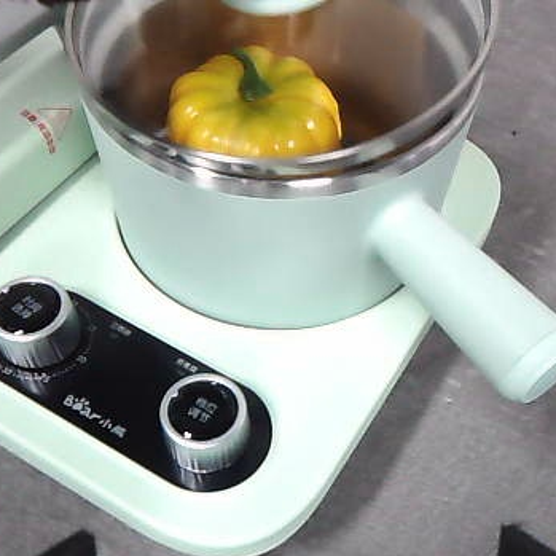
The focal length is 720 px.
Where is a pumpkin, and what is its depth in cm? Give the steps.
Pixel: (254, 104)
Edges: (169, 101), (335, 101)
Size in pixels = 335 − 169 = 166 px
Real size ≈ 7.4 cm
Depth = focal length × real size ÷ size in pixels = 720 × 7.4 ÷ 166 = 32.1 cm
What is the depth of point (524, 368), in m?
0.234
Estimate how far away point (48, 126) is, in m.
0.329
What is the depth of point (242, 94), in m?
0.313
